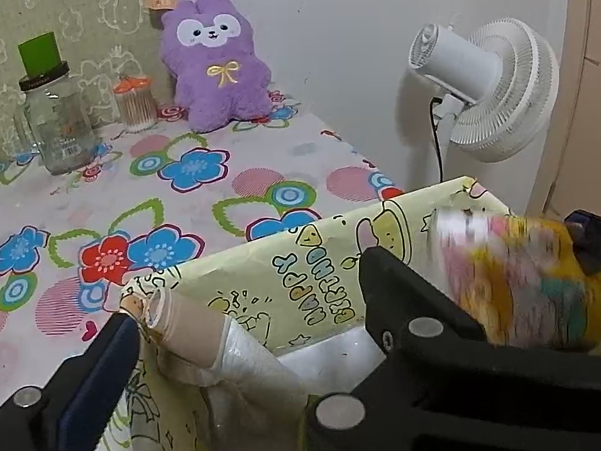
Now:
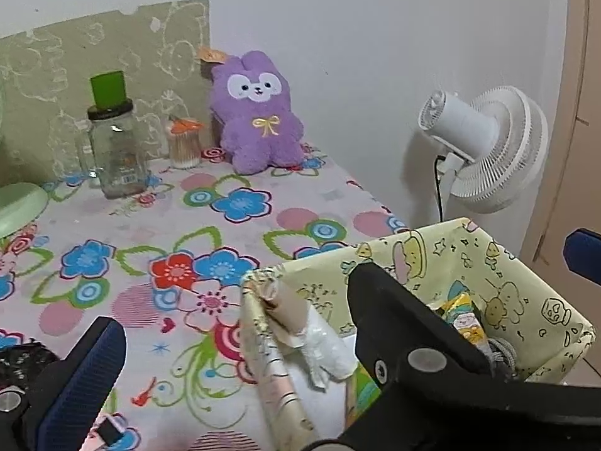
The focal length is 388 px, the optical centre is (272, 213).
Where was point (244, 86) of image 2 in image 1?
[196, 31]
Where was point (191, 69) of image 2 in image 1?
[139, 20]
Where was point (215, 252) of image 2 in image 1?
[154, 231]
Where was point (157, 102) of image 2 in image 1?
[105, 61]
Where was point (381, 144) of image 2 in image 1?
[368, 88]
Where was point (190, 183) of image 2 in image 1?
[140, 148]
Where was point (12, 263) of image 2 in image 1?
out of view
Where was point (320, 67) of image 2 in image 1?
[290, 5]
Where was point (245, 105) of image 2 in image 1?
[198, 53]
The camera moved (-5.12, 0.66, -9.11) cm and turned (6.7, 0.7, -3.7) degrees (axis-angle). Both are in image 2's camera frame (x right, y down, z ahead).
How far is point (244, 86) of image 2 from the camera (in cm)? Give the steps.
In image 1: (196, 31)
Lens distortion: too large to triangulate
Estimated depth ≈ 60.2 cm
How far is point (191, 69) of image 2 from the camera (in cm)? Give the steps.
In image 1: (139, 20)
Lens distortion: too large to triangulate
Estimated depth ≈ 64.3 cm
